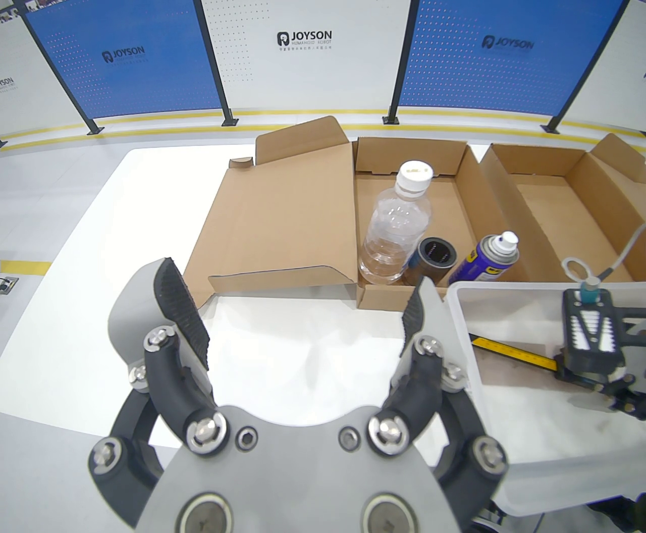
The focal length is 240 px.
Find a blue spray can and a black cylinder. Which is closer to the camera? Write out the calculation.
Blue spray can: at (487, 257), depth ≈ 27.8 cm
Black cylinder: at (436, 254), depth ≈ 32.2 cm
Comparison: 27.8 < 32.2
Answer: blue spray can
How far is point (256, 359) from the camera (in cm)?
31.7
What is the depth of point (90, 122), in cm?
231.8
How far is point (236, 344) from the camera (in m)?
0.329
